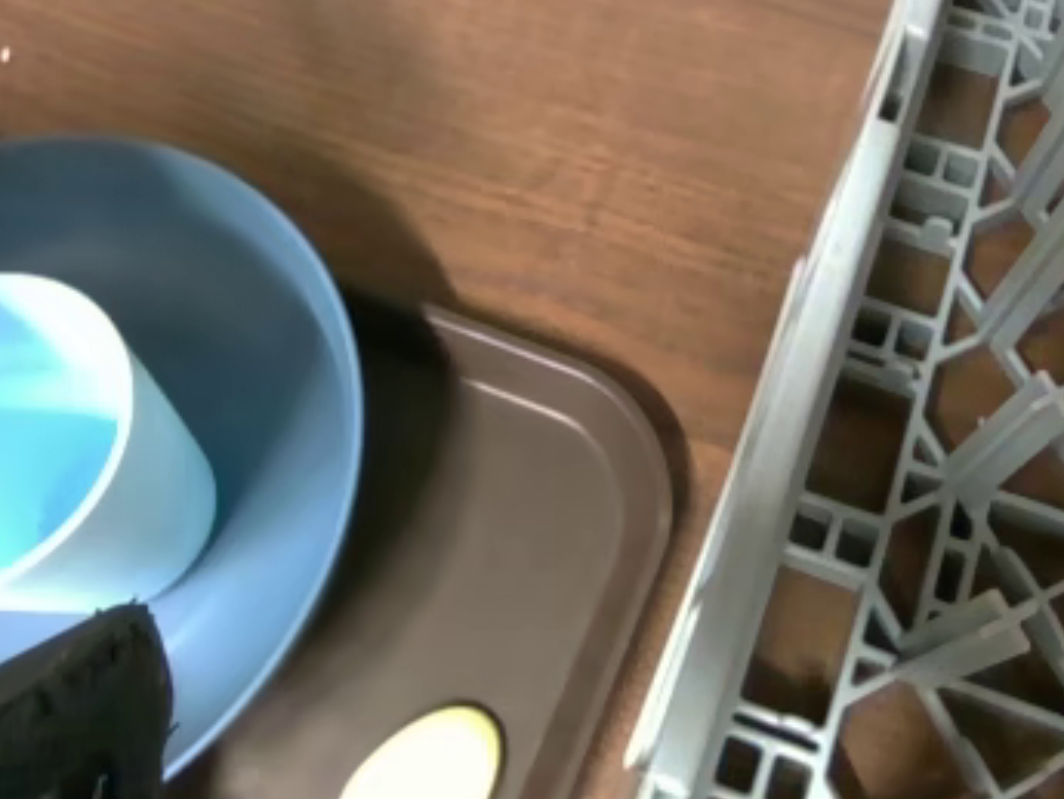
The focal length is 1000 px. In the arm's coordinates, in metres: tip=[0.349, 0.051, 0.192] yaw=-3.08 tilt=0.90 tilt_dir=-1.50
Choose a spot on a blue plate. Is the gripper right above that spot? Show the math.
Blue plate: at (115, 214)
Where the gripper would land: (652, 761)
Error right in the picture: about -0.168 m
Error up in the picture: about 0.158 m
Picture right, in the arm's axes = (cos(yaw), sin(yaw)) = (cos(-3.08), sin(-3.08)) = (-0.998, -0.062)
Picture up, in the arm's axes = (-sin(yaw), cos(yaw)) = (0.062, -0.998)
Move = error right * picture right + error up * picture up = -0.168 * (-0.998, -0.062) + 0.158 * (0.062, -0.998) = (0.177, -0.147) m
Goal = tip + move = (0.349, 0.051) + (0.177, -0.147) = (0.526, -0.096) m
Length of the move = sqrt(0.177^2 + (-0.147)^2) = 0.230 m
Lined up (within 0.02 m)? 0.230 >= 0.02, so no
